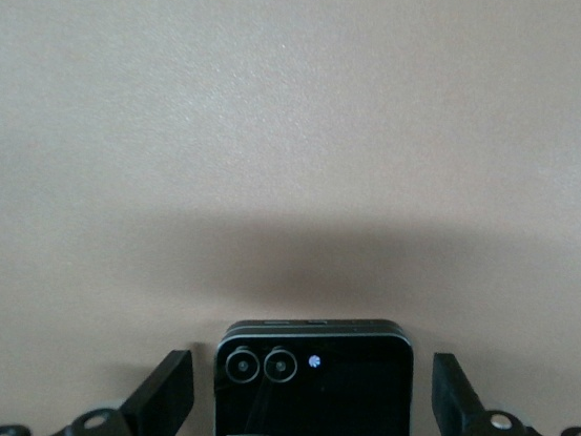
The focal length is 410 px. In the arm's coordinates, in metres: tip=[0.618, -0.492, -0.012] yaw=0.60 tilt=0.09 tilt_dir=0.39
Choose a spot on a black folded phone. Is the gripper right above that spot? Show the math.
Black folded phone: pixel (316, 386)
Spot straight below the gripper: (313, 361)
Offset right in the picture ≈ 0.000 m
Offset up in the picture ≈ 0.004 m
Picture right, in the arm's axes = (cos(yaw), sin(yaw)) = (cos(0.60), sin(0.60)) = (0.825, 0.565)
Picture up, in the arm's axes = (-sin(yaw), cos(yaw)) = (-0.565, 0.825)
Move = offset right × picture right + offset up × picture up = 0.000 × (0.825, 0.565) + 0.004 × (-0.565, 0.825) = (-0.002, 0.003) m
Goal = tip + move = (0.618, -0.492) + (-0.002, 0.003) = (0.616, -0.489) m
Distance to move = √((-0.002)² + 0.003²) = 0.004 m
Lined up (within 0.02 m)? 0.004 < 0.02, so yes
